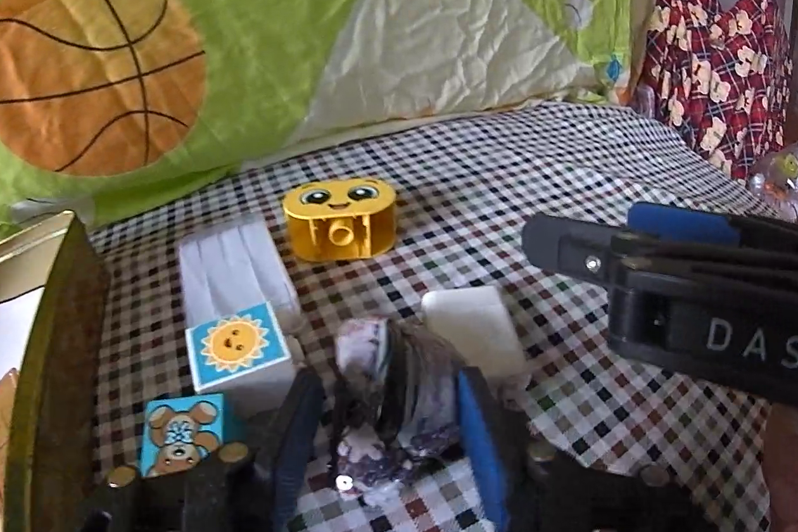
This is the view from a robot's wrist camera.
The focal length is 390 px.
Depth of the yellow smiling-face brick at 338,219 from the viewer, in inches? From the lens, the yellow smiling-face brick at 338,219 is about 8.0 in away.
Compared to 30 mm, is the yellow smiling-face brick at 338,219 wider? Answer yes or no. Yes.
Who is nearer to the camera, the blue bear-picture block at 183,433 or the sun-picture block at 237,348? Between the blue bear-picture block at 183,433 and the sun-picture block at 237,348, the one closer to the camera is the blue bear-picture block.
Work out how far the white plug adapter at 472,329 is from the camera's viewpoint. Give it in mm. The range from the camera to the white plug adapter at 472,329 is 151 mm.
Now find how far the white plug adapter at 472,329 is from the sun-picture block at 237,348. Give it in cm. As the crow flies, the sun-picture block at 237,348 to the white plug adapter at 472,329 is 9.1 cm.
